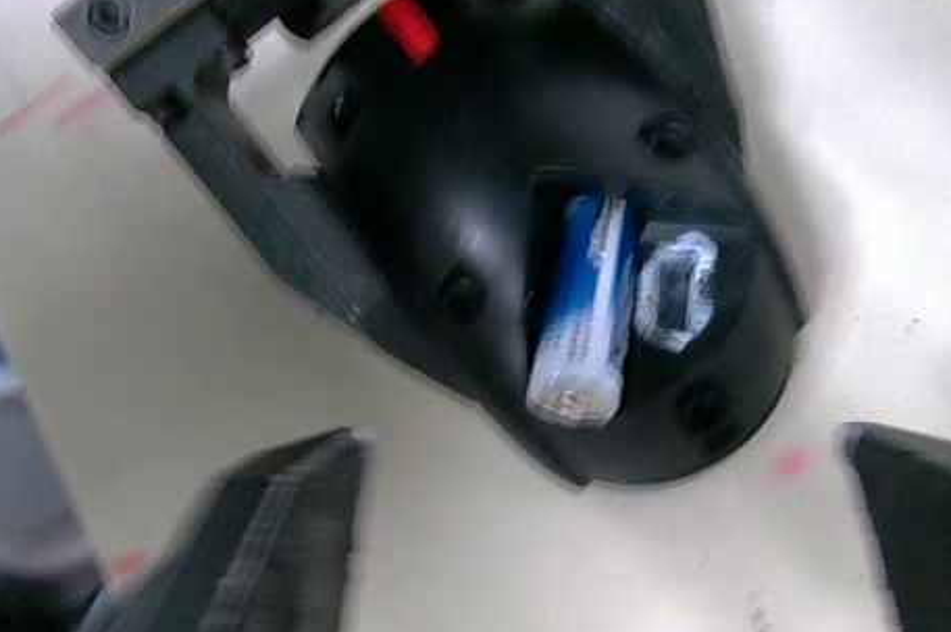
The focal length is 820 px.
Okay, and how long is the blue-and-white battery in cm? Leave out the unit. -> 4
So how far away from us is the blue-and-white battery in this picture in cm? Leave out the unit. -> 13
